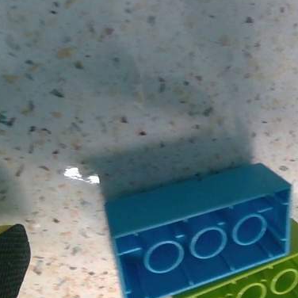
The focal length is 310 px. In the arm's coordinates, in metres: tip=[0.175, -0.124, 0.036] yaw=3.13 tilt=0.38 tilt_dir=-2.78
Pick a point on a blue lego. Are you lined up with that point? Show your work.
Blue lego: pixel (199, 233)
Where the gripper would land: (168, 228)
Gap right in the picture ≈ 0.010 m
Gap up in the picture ≈ -0.002 m
Picture right, in the arm's axes = (cos(yaw), sin(yaw)) = (cos(3.13), sin(3.13)) = (-1.000, 0.012)
Picture up, in the arm's axes = (-sin(yaw), cos(yaw)) = (-0.012, -1.000)
Move = gap right × picture right + gap up × picture up = 0.010 × (-1.000, 0.012) + (-0.002) × (-0.012, -1.000) = (-0.010, 0.002) m
New position = tip + move = (0.175, -0.124) + (-0.010, 0.002) = (0.165, -0.122) m
Length of the move = √((-0.010)² + 0.002²) = 0.010 m
Lined up (within 0.02 m)? 0.010 < 0.02, so yes
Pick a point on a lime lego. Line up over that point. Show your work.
Lime lego: pixel (256, 293)
Where the gripper would land: (168, 228)
Gap right in the picture ≈ 0.038 m
Gap up in the picture ≈ -0.043 m
Picture right, in the arm's axes = (cos(yaw), sin(yaw)) = (cos(3.13), sin(3.13)) = (-1.000, 0.012)
Picture up, in the arm's axes = (-sin(yaw), cos(yaw)) = (-0.012, -1.000)
Move = gap right × picture right + gap up × picture up = 0.038 × (-1.000, 0.012) + (-0.043) × (-0.012, -1.000) = (-0.037, 0.043) m
New position = tip + move = (0.175, -0.124) + (-0.037, 0.043) = (0.138, -0.081) m
Length of the move = √((-0.037)² + 0.043²) = 0.057 m
Lined up before moving (within 0.02 m)? 0.057 ≥ 0.02, so no
